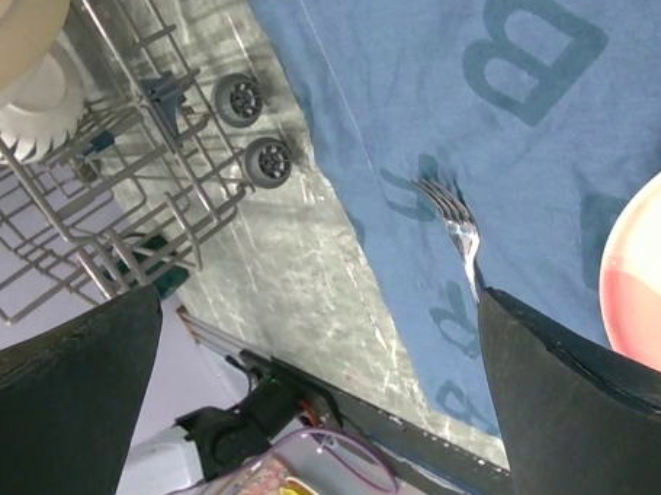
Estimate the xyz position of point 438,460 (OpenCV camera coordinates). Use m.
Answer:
(0.102, 0.203, 0.544)

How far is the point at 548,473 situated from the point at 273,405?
24.69 inches

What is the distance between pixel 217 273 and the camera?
27.18 inches

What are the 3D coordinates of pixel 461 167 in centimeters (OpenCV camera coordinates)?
(6.6, -4.0, 28.7)

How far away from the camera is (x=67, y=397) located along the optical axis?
0.102 meters

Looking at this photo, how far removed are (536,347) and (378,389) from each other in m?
0.461

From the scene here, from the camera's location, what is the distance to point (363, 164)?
344 mm

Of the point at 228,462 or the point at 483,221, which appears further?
the point at 228,462

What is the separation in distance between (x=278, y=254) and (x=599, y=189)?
335 millimetres

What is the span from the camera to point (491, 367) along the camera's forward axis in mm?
136

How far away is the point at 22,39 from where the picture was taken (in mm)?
345

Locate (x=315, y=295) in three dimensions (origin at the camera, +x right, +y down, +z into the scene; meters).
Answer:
(-0.013, 0.044, 0.524)

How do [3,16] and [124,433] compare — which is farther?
[3,16]

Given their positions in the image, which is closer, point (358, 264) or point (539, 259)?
point (539, 259)

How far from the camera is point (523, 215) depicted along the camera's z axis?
27.6cm

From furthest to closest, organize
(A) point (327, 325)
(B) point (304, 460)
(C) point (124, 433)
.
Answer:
(B) point (304, 460) > (A) point (327, 325) > (C) point (124, 433)

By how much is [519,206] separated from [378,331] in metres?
0.226

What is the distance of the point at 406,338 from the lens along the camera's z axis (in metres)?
0.442

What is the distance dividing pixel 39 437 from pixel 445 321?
0.316 m

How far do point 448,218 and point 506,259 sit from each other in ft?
0.127

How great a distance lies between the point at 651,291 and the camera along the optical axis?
244 millimetres

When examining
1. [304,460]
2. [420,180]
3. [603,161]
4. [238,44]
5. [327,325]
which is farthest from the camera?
[304,460]

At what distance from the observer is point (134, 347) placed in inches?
5.24
